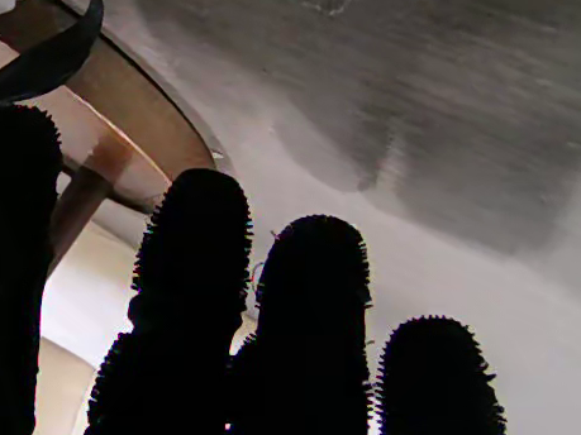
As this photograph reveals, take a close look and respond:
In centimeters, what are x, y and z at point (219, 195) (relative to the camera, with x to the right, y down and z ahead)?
(-1.1, -0.3, 11.1)

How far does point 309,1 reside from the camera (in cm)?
10.0

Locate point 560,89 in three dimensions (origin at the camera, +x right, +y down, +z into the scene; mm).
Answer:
(30, -15, 93)

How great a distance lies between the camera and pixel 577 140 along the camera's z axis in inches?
3.98

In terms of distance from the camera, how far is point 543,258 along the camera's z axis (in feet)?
0.47

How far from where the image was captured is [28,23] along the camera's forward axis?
0.13 metres

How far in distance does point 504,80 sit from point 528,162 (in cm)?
1.9

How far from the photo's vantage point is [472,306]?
0.628 ft

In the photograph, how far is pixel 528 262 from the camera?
147mm

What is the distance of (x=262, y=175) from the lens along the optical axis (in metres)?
0.18

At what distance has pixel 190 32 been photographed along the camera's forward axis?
0.419 feet

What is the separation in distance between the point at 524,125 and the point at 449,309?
0.357 feet

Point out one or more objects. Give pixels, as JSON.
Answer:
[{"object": "thin black cord", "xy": [22, 77]}]
